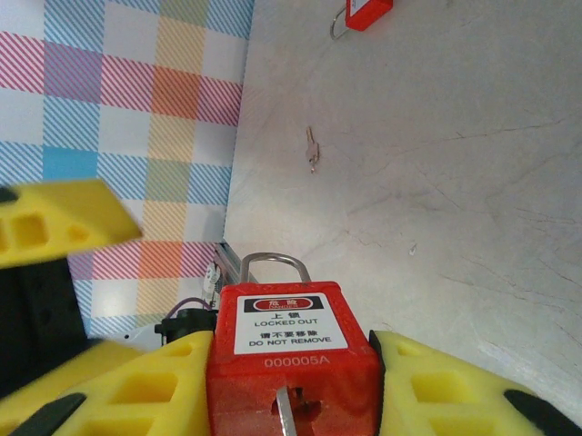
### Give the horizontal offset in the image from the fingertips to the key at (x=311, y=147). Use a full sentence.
The lateral move that lines the hand up with the key at (x=311, y=147) is 0.027 m right.

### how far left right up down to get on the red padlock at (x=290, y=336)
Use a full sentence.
Relative to where the gripper currently aims, the red padlock at (x=290, y=336) lies 0.001 m left and 0.009 m up.

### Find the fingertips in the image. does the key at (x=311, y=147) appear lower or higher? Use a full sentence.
The key at (x=311, y=147) is higher in the image.

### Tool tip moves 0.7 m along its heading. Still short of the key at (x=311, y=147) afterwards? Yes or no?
No.

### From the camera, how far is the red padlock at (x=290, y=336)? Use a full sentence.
The scene depth at the red padlock at (x=290, y=336) is 0.086 m.

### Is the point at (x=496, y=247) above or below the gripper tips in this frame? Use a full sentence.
The point at (x=496, y=247) appears above the gripper tips in the frame.

